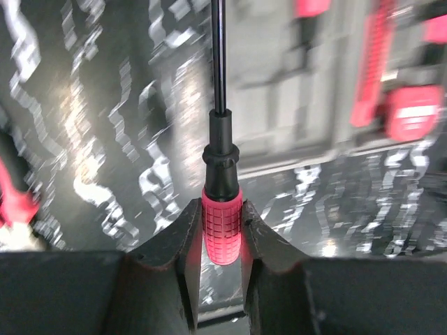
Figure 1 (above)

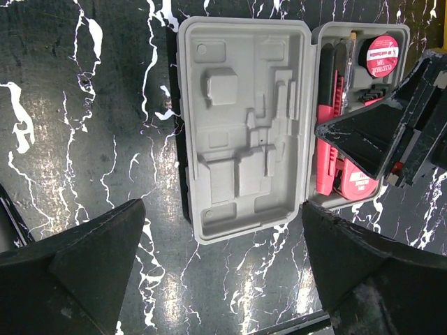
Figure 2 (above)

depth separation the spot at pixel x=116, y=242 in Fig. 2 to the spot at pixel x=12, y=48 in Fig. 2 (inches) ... 3.0
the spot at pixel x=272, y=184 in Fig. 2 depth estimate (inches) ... 11.5
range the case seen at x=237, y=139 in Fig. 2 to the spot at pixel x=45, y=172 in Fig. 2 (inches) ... 6.7
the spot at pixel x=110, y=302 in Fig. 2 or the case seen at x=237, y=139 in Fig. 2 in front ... spot at pixel x=110, y=302 in Fig. 2
